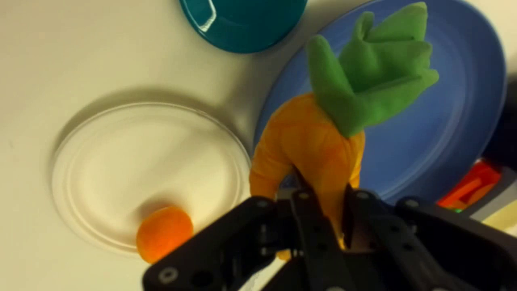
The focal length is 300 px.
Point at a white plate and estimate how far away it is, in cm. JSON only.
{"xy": [133, 157], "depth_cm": 26.9}
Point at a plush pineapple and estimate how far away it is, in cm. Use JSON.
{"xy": [298, 133], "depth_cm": 13.9}
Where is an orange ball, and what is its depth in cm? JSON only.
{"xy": [163, 232], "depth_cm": 27.6}
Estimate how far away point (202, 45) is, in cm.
23.7
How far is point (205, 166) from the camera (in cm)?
29.0
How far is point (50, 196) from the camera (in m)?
0.27
